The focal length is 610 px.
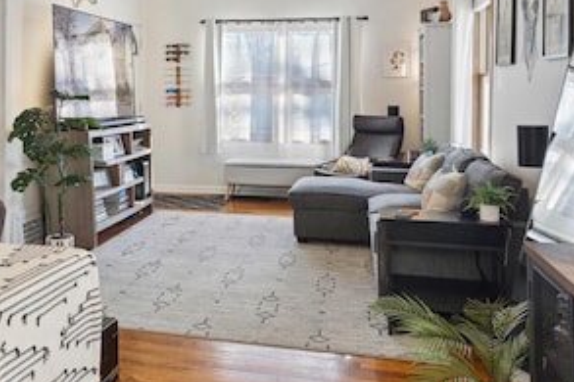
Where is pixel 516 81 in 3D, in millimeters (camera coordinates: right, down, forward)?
(1429, -723, 4144)

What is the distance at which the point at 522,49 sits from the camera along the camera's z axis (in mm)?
3947

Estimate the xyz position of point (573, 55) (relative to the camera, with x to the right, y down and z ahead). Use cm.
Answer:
(125, -62, 292)

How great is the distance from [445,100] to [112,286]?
12.9 feet

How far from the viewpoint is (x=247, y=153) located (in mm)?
7547

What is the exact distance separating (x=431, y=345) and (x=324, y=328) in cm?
116

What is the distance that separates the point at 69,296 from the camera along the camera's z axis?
1.00m

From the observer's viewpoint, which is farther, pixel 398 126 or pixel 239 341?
pixel 398 126

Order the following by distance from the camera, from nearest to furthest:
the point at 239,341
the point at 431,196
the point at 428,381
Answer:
the point at 428,381 < the point at 239,341 < the point at 431,196

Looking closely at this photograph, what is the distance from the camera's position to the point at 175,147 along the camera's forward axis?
7.63 m

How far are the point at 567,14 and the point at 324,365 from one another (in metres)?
2.03

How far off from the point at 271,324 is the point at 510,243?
136cm

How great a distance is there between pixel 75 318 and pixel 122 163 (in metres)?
4.99

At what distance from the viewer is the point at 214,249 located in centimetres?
504

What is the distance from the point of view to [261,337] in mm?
3330

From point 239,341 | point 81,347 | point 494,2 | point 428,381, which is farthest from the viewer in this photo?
point 494,2

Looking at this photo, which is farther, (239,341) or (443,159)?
(443,159)

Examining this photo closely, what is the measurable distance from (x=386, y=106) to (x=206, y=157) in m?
2.25

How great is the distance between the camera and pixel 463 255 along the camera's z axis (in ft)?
12.4

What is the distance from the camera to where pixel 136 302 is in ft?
12.3

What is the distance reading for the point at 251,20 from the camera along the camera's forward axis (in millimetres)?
7291

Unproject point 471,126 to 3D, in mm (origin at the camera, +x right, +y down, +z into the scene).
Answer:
(1653, -630, 5982)

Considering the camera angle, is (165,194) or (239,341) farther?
(165,194)
